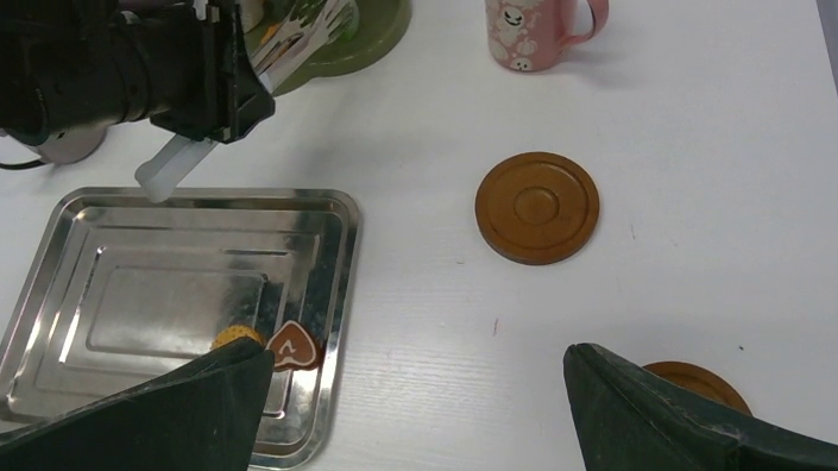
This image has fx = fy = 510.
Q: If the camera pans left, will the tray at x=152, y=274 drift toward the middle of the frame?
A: yes
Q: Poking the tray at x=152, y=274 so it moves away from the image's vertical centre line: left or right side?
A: right
